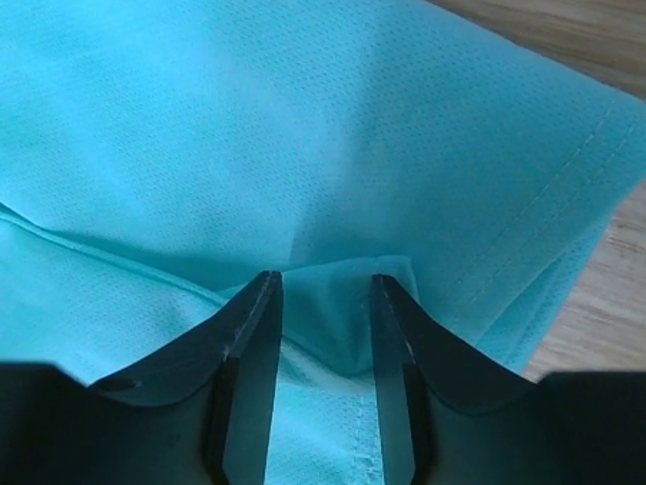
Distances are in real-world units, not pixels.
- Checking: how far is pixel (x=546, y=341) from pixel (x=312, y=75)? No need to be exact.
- approximately 9 centimeters
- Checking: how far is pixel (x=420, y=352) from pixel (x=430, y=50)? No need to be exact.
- approximately 7 centimeters
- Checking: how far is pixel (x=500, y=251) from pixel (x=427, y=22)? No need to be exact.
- approximately 6 centimeters
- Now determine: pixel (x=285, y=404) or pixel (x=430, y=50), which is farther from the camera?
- pixel (x=285, y=404)
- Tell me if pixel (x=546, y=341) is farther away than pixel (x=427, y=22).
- yes
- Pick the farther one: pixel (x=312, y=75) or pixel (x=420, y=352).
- pixel (x=312, y=75)
